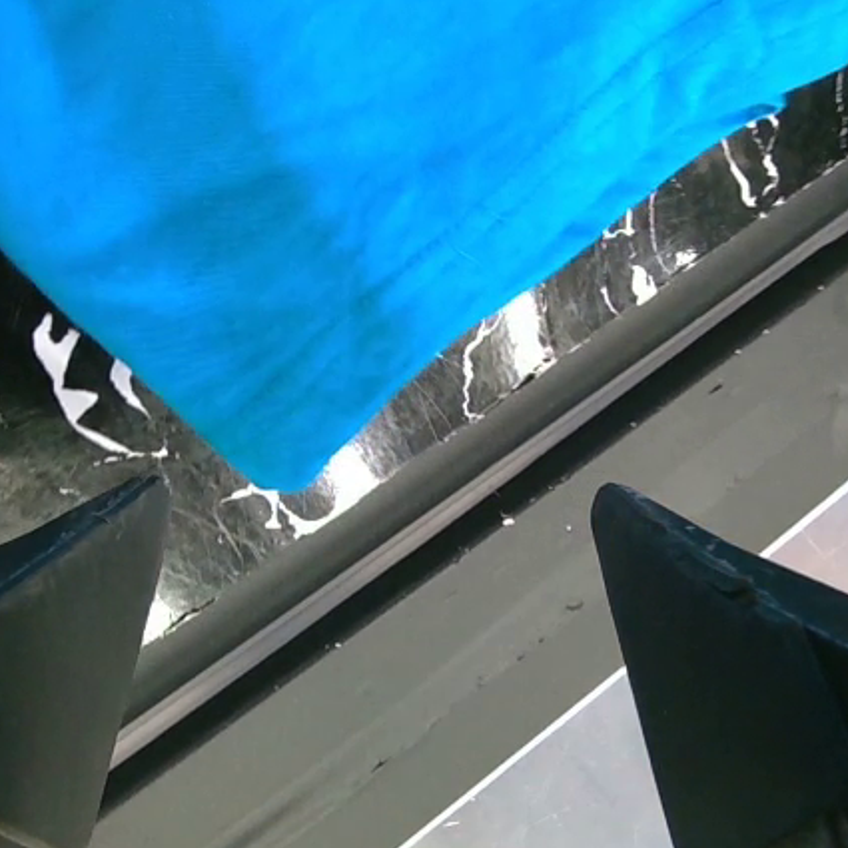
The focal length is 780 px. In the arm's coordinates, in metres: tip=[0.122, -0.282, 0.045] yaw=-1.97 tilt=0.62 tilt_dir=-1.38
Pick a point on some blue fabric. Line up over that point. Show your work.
Blue fabric: pixel (278, 146)
Where the gripper would land: (323, 437)
Offset right in the picture ≈ -0.005 m
Offset up in the picture ≈ 0.061 m
Picture right, in the arm's axes = (cos(yaw), sin(yaw)) = (cos(-1.97), sin(-1.97)) = (-0.389, -0.921)
Picture up, in the arm's axes = (-sin(yaw), cos(yaw)) = (0.921, -0.389)
Move = offset right × picture right + offset up × picture up = -0.005 × (-0.389, -0.921) + 0.061 × (0.921, -0.389) = (0.058, -0.019) m
Goal = tip + move = (0.122, -0.282) + (0.058, -0.019) = (0.180, -0.301) m
Distance to move = √(0.058² + (-0.019)²) = 0.061 m
Lined up before moving (within 0.02 m)? 0.061 ≥ 0.02, so no
